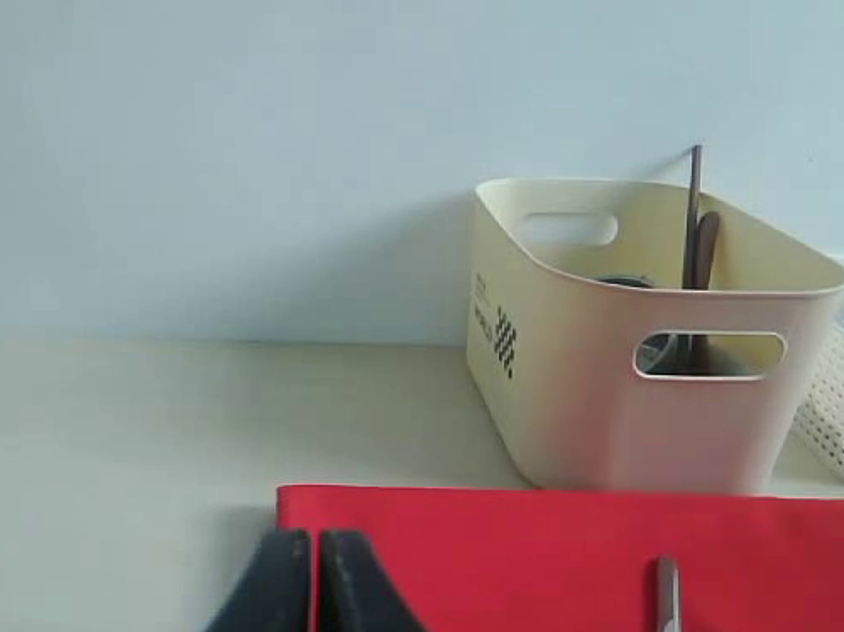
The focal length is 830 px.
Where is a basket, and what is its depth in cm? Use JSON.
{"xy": [584, 421], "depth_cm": 47.0}
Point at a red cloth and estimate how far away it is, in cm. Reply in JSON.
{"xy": [531, 583], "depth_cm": 40.7}
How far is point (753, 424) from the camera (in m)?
0.47
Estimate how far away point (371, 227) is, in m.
0.66
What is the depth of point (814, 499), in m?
0.52
